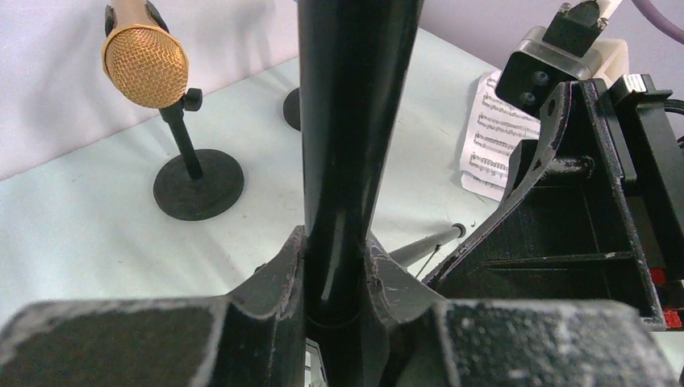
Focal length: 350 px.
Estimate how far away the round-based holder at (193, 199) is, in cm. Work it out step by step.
True size ≈ 11.1 cm
Edge pixels: (155, 198), (242, 172)
Apparent size = √((242 - 155)² + (198 - 172)²) = 91 px
Distance = focal length · true size / apparent size = 350 · 11.1 / 91 = 42.7 cm
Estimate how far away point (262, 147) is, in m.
0.513
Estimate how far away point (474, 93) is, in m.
0.635
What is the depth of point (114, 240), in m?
0.405
